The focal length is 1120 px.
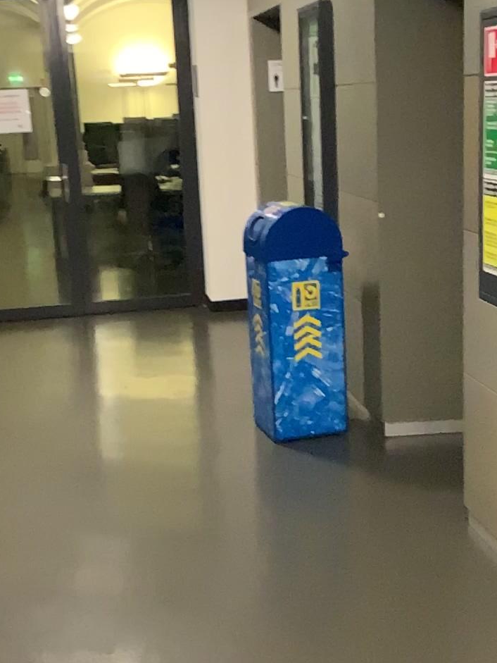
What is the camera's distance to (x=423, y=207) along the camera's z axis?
16.4 feet

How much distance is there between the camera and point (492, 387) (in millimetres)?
3745

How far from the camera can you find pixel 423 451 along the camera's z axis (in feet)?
16.2

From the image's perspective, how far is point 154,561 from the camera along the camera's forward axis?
3.87m
